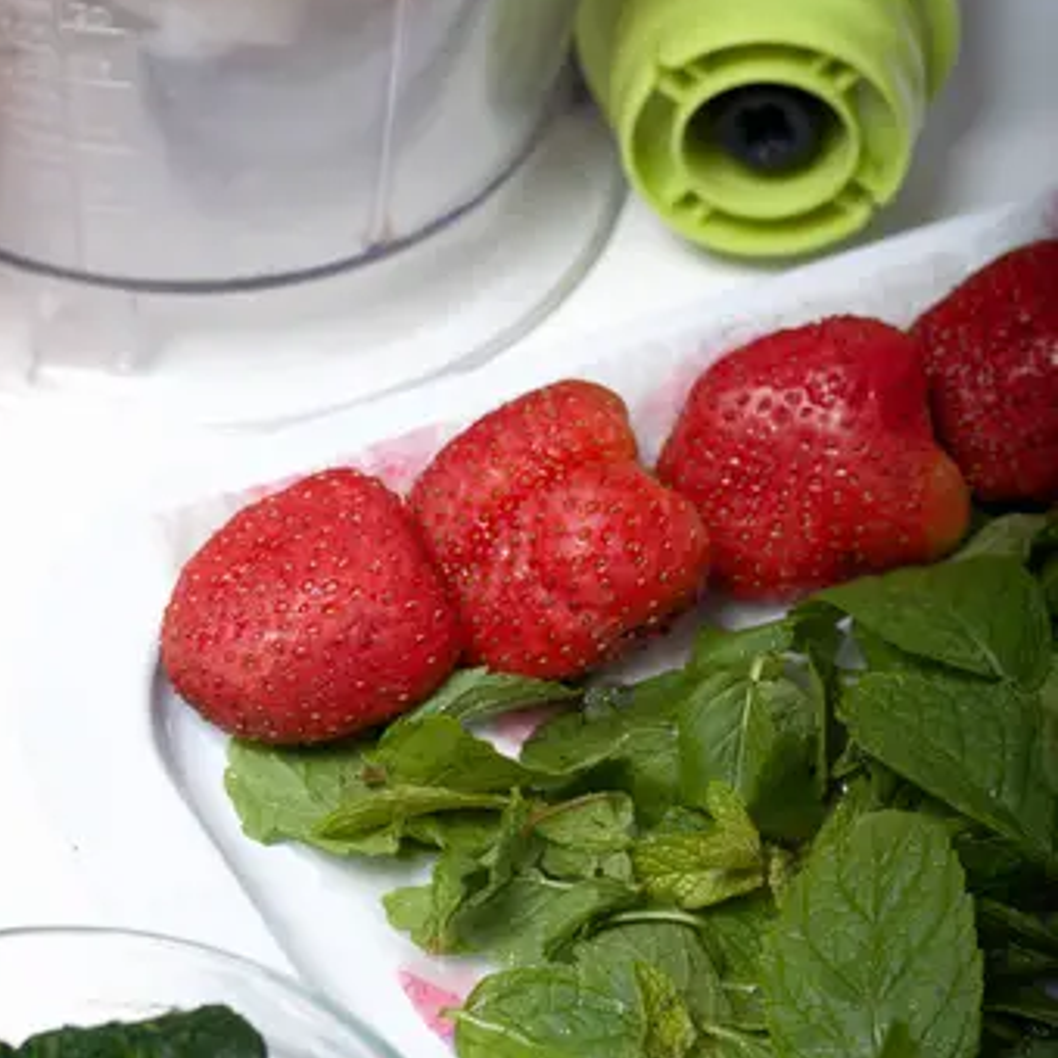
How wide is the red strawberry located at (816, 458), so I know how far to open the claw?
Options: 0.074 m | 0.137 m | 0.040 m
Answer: 0.040 m
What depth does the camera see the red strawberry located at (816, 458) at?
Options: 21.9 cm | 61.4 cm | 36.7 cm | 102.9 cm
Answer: 61.4 cm
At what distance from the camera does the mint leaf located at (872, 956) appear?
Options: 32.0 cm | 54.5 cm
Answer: 54.5 cm
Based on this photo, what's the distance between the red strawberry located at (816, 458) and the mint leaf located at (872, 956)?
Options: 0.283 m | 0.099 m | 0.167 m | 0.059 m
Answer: 0.099 m
